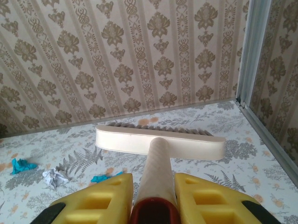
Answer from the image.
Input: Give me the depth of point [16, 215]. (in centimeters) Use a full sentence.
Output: Point [16, 215] sits 45.6 cm from the camera.
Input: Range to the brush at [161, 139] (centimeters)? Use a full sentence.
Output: The brush at [161, 139] has a depth from the camera of 19.2 cm.
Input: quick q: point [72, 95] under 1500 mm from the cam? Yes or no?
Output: yes
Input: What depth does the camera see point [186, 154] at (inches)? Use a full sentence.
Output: The estimated depth of point [186, 154] from the camera is 7.9 in.
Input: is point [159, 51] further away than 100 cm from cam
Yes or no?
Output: no
